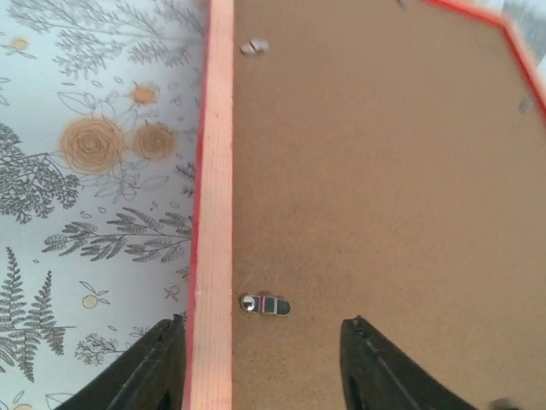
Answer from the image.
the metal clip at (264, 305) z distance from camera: 0.194 m.
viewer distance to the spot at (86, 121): 0.249 m.
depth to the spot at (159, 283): 0.238 m.
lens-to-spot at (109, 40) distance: 0.269 m.
